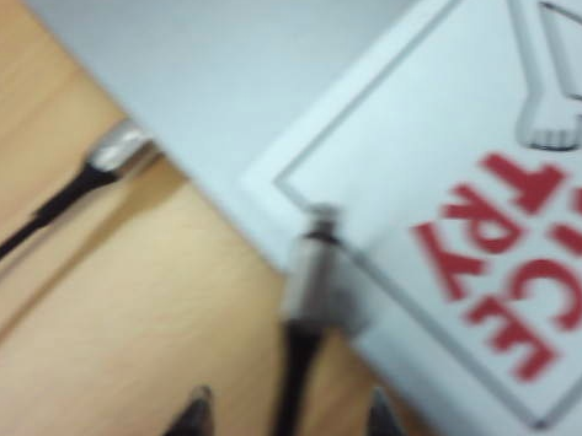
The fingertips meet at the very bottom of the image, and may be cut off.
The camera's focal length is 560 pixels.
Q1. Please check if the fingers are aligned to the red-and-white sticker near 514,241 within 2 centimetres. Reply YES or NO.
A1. NO

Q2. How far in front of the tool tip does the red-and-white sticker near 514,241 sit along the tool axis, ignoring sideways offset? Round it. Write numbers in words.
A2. three centimetres

